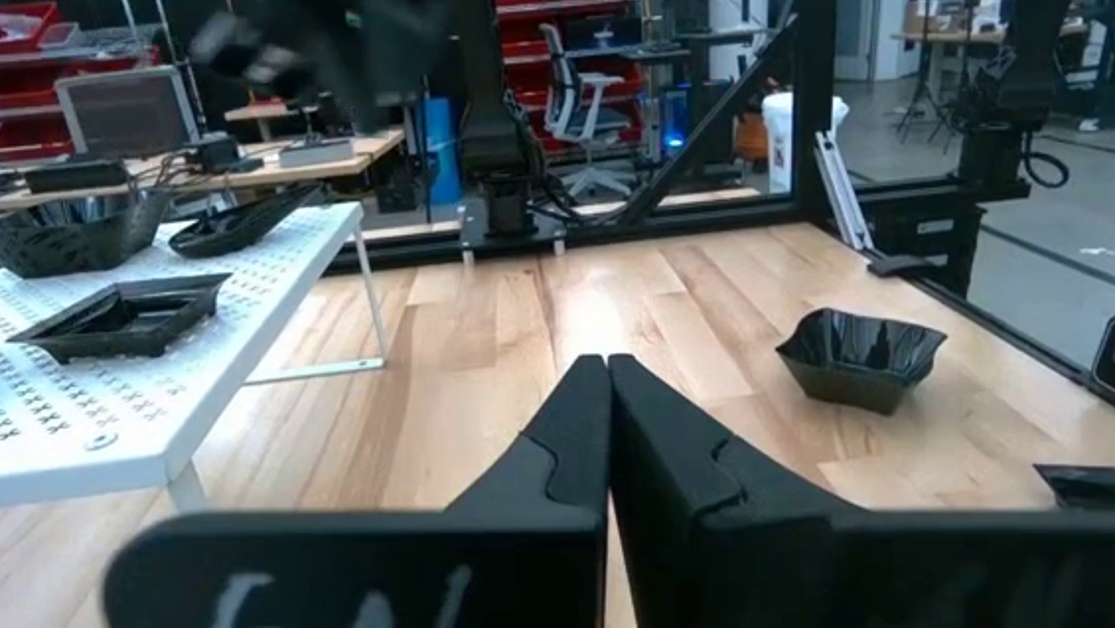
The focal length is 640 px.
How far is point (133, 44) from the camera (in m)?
3.790
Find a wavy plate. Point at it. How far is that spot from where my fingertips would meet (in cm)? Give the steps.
Where the fingertips would meet: pixel (611, 390), depth ≈ 11.0 cm
Wavy plate: pixel (861, 352), depth ≈ 40.7 cm
Forward = object depth − fingertip depth = 40.7 − 11.0 = 29.7 cm
Right of the fingertips ≈ 18.8 cm
Down from the fingertips ≈ 2.8 cm
Distance = √(forward² + right² + down²) = √(29.7² + 18.8² + 2.8²) = 35.3 cm
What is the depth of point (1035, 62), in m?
0.721
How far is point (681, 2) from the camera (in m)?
3.695
